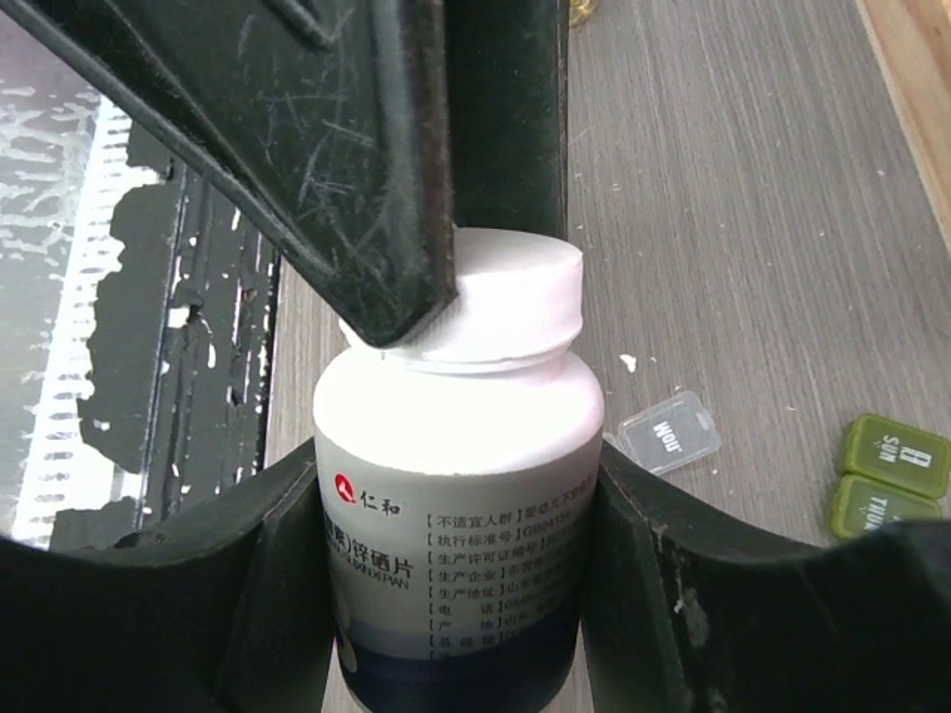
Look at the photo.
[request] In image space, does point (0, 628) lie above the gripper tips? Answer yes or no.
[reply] no
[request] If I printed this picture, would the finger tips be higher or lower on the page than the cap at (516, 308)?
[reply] lower
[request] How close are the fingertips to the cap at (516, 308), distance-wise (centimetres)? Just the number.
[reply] 7
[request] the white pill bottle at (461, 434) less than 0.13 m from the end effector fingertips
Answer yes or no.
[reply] yes
